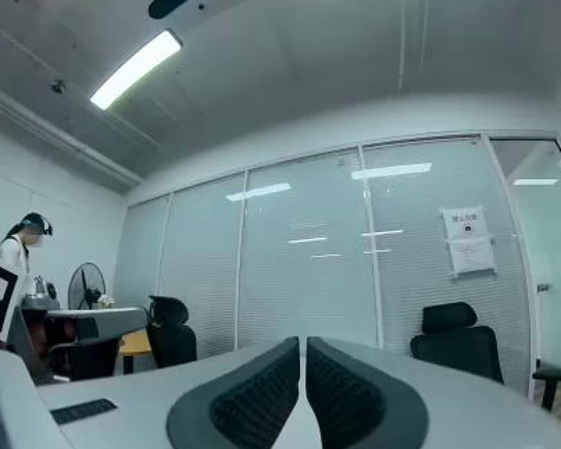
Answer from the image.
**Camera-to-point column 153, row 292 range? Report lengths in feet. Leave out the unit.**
7.9

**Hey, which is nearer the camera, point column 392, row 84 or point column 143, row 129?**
point column 392, row 84

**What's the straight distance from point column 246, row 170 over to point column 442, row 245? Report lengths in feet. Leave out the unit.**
6.8

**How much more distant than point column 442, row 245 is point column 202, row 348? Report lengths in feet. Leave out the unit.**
1.9

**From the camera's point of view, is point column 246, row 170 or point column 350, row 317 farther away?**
point column 246, row 170

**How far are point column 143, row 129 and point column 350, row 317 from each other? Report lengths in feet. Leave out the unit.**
14.9

